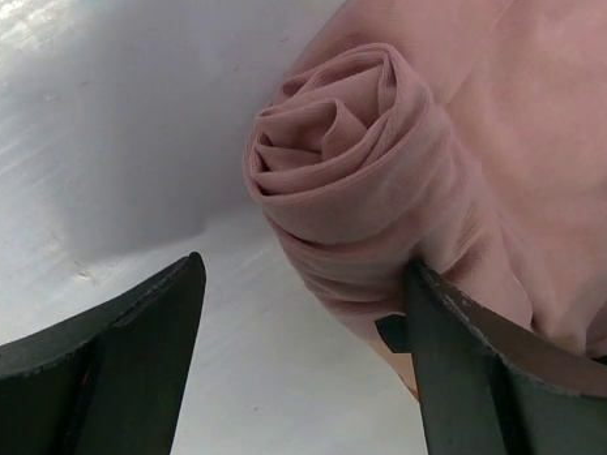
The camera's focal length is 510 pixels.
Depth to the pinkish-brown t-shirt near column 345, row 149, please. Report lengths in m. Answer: It's roughly 0.128 m from the lens.
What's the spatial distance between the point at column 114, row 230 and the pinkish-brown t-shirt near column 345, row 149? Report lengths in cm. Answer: Close to 7.7 cm.
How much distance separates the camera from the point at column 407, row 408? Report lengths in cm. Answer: Its depth is about 24.2 cm.
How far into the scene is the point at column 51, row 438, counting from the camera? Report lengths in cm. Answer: Around 7.2 cm.
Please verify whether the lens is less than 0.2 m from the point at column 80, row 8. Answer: yes
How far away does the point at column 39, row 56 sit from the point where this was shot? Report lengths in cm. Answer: That's 13.0 cm.
